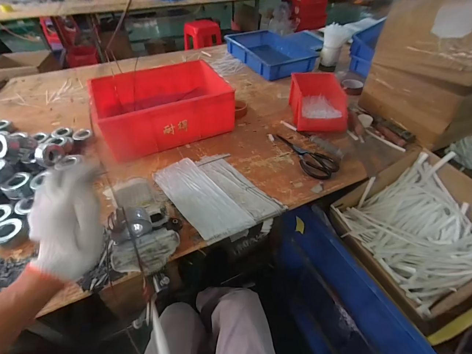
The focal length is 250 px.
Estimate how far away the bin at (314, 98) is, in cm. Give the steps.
Edges: (319, 72), (319, 132)
Actual span ≈ 21.1 cm
Span in pixels = 132 - 72 = 60 px
Depth = focal length * actual span / span in pixels = 250 * 21.1 / 60 = 87.9 cm
